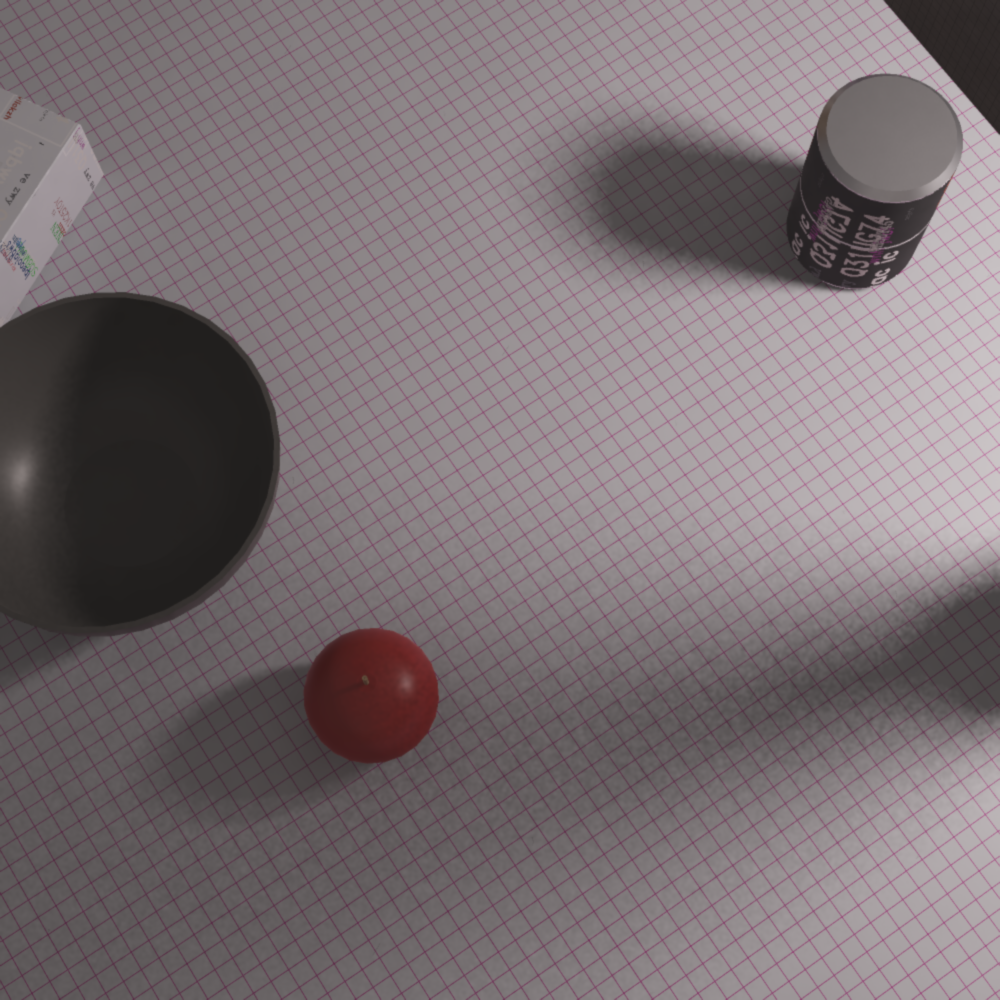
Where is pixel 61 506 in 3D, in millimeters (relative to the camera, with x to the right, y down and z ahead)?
(-236, 3, 905)

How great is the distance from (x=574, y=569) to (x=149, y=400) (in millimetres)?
248

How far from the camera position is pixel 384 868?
849mm

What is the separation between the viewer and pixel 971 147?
0.973 metres

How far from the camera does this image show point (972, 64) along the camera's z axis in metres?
1.352

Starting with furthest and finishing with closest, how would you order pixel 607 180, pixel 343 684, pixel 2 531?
pixel 607 180, pixel 2 531, pixel 343 684

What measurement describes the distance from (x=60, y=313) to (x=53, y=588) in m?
0.142

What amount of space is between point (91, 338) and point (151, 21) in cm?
23.0

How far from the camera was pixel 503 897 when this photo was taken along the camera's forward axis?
33.24 inches

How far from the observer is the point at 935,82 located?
0.987 meters

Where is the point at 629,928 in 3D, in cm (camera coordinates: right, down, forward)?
(6.4, 21.3, 83.9)

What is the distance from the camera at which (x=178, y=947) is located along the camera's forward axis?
838 mm

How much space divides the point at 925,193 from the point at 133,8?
48.2 cm

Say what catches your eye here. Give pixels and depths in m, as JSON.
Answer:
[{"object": "can", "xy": [872, 179], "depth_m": 0.844}]

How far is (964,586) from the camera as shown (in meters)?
0.892

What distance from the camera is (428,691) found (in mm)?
829

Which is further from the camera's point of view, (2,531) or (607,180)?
(607,180)

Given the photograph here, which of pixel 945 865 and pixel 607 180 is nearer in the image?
pixel 945 865
